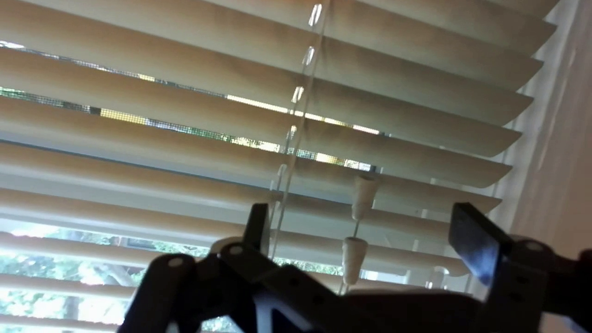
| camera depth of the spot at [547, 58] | 0.190 m. |
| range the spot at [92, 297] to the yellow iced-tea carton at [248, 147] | No yellow iced-tea carton visible. |
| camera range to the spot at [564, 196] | 0.192 m. |
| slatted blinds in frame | 1. |
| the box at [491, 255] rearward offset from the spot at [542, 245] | Not found. |
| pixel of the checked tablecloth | Not found. |
